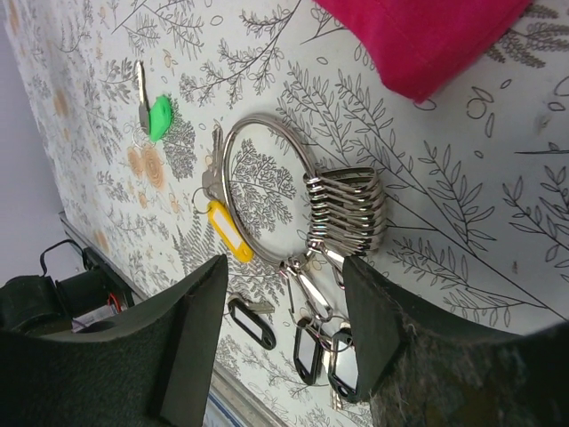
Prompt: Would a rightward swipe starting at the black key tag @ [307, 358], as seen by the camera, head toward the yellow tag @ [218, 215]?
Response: no

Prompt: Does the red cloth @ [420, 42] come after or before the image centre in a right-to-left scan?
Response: before

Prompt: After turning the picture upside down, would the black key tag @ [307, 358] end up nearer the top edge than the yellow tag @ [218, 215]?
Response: yes

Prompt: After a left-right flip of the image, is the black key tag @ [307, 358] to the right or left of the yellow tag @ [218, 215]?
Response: left

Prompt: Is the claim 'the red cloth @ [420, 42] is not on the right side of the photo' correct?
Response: no

